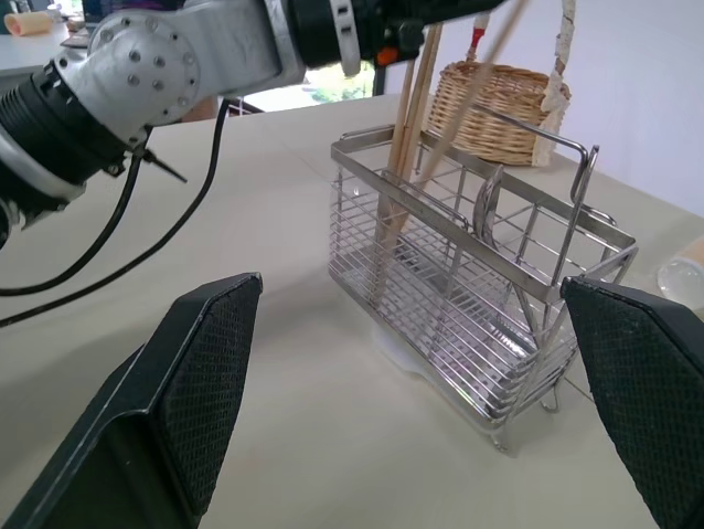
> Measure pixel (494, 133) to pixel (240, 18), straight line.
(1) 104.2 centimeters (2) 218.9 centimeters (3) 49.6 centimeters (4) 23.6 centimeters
3
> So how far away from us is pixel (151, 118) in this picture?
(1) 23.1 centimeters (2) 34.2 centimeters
1
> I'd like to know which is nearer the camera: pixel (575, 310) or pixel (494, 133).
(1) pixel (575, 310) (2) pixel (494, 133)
1
